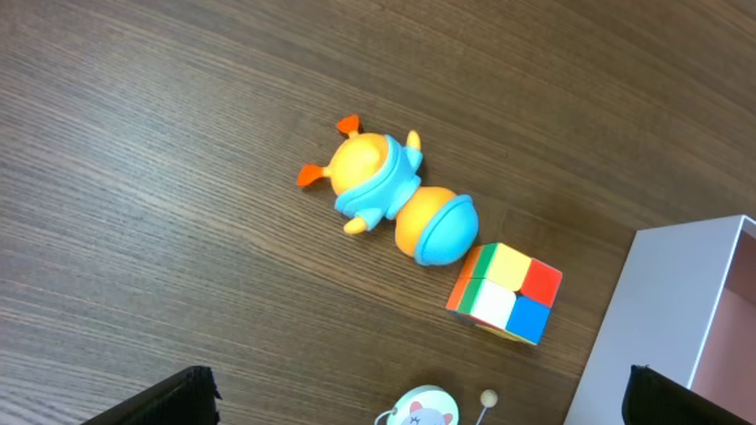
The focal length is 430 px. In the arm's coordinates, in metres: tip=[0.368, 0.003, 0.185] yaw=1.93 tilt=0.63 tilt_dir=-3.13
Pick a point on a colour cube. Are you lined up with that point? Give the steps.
Colour cube: at (502, 299)
Going straight down, the gripper lands at: (347, 323)
Gap right in the picture ≈ 0.090 m
Gap up in the picture ≈ 0.018 m
Picture right, in the arm's axes = (cos(yaw), sin(yaw)) = (cos(1.93), sin(1.93)) = (-0.352, 0.936)
Picture up, in the arm's axes = (-sin(yaw), cos(yaw)) = (-0.936, -0.352)
Move = gap right · picture right + gap up · picture up = 0.090 · (-0.352, 0.936) + 0.018 · (-0.936, -0.352) = (-0.049, 0.078) m
Goal = tip + move = (0.368, 0.003) + (-0.049, 0.078) = (0.319, 0.081) m
Length of the move = √((-0.049)² + 0.078²) = 0.092 m
Lined up (within 0.02 m)? 0.092 ≥ 0.02, so no
